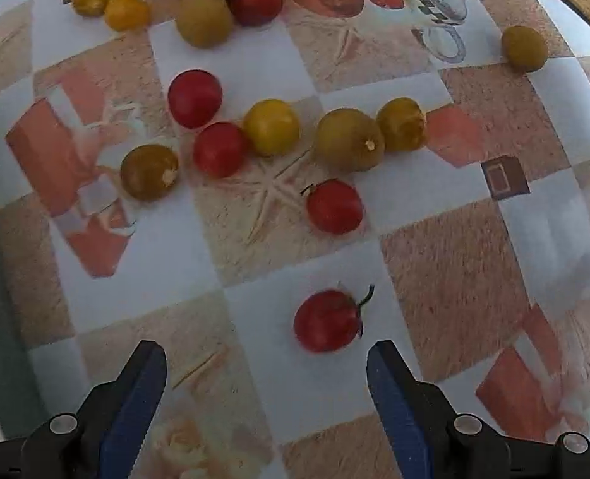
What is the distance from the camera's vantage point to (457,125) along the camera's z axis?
0.552ft

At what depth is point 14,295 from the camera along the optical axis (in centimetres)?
13.6

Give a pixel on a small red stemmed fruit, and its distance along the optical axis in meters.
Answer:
(328,320), 0.131 meters

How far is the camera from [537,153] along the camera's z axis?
0.564 ft

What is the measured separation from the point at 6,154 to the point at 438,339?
0.699 ft

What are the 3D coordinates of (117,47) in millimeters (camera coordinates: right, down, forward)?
(-85, -95, 159)

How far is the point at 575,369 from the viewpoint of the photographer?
0.155 m

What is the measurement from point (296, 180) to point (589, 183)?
0.169 m

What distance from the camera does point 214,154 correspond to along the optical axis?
0.454ft

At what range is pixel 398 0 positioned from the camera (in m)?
0.179

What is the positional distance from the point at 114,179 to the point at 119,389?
97mm

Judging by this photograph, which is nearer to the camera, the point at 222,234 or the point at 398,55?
the point at 222,234

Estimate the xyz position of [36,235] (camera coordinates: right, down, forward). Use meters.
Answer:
(-0.110, -0.002, 0.141)

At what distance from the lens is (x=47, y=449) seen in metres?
0.058

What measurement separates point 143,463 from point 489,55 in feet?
0.855

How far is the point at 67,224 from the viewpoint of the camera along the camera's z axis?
0.143 metres

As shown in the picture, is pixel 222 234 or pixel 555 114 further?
pixel 555 114
